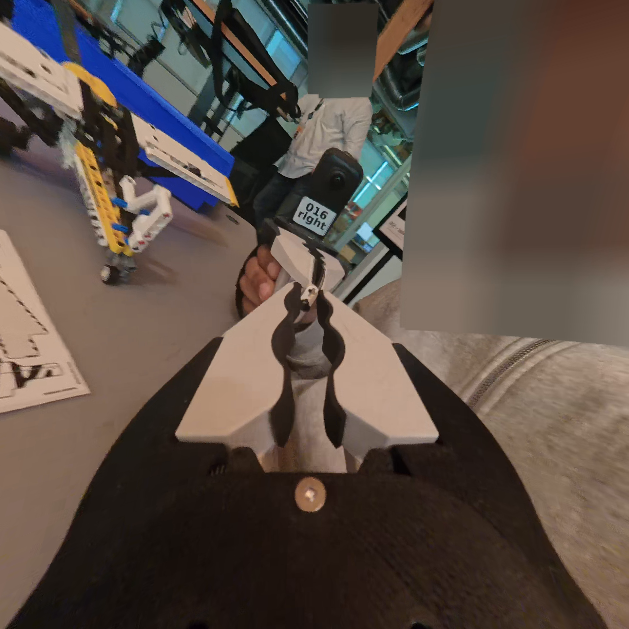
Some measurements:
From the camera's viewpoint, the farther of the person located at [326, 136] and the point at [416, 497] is the person located at [326, 136].
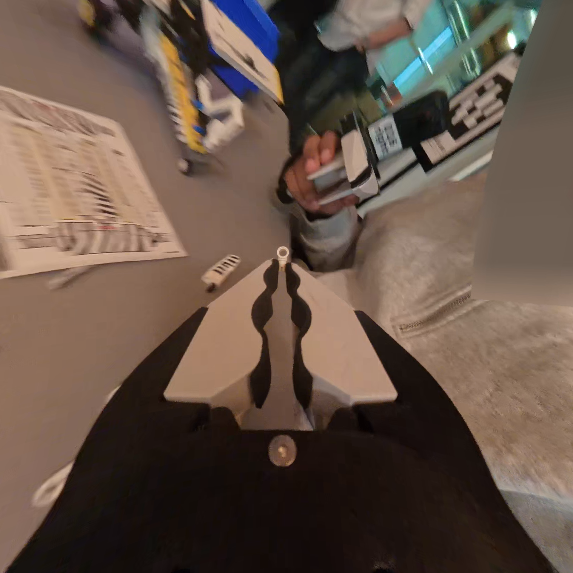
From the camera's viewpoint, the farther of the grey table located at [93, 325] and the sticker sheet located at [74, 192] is the sticker sheet.
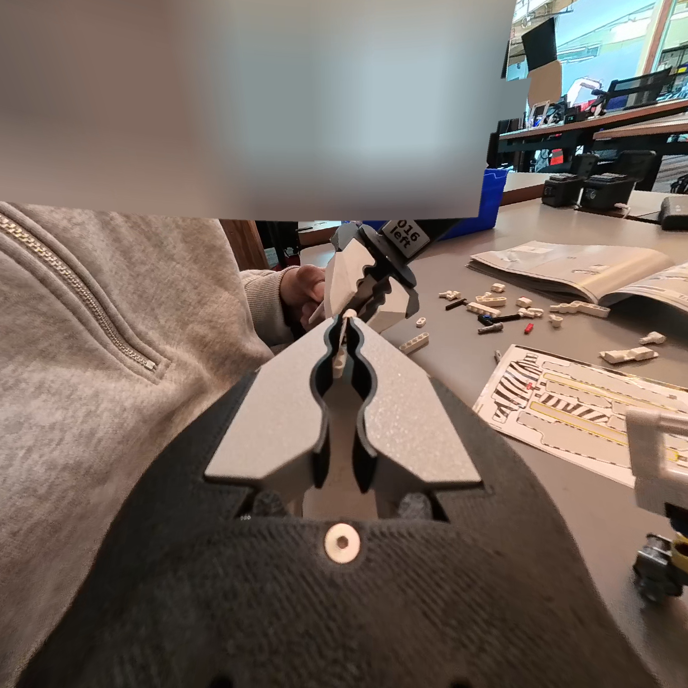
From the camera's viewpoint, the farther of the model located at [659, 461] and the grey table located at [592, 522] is the grey table.
